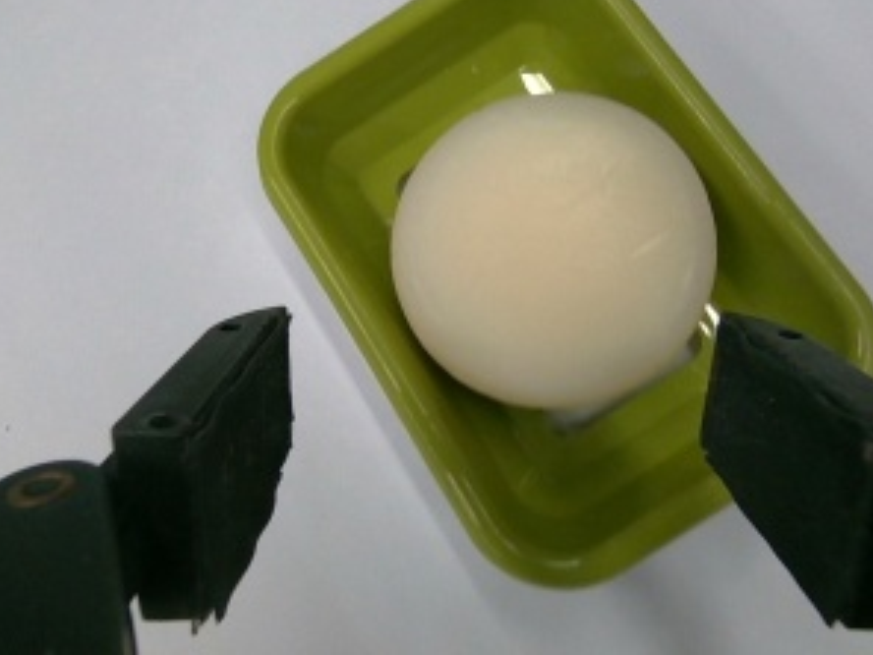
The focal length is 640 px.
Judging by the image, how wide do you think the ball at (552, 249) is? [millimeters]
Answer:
65 millimeters
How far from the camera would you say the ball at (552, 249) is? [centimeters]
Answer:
12.4 centimeters
